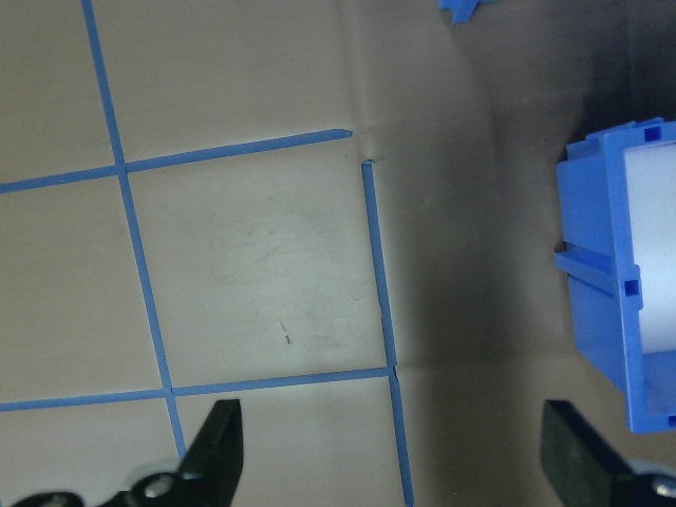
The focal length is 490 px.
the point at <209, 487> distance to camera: 113 millimeters
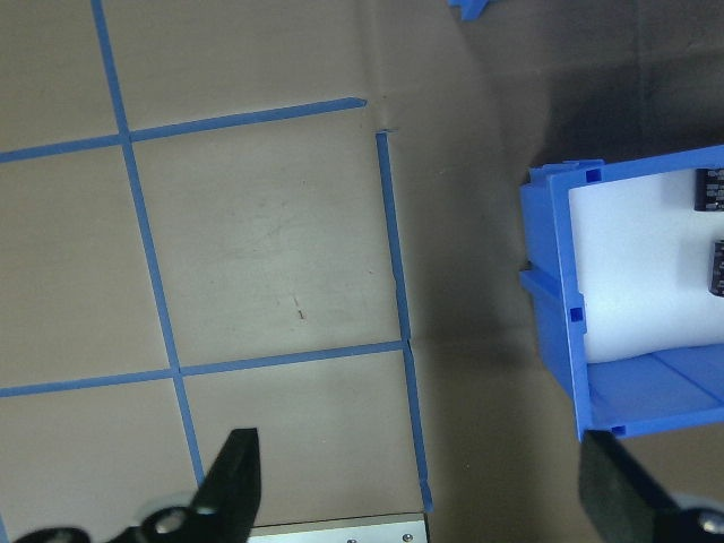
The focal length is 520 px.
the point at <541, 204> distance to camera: 425 millimeters
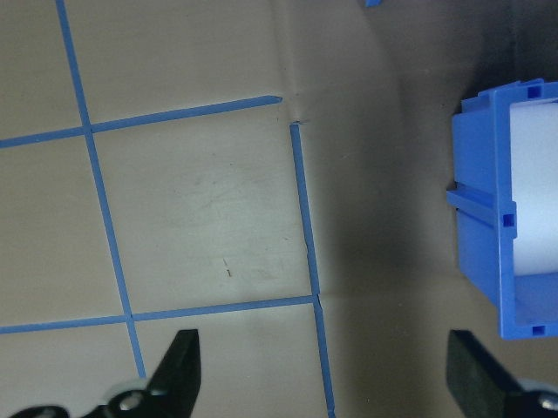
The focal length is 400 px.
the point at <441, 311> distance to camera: 473 millimeters
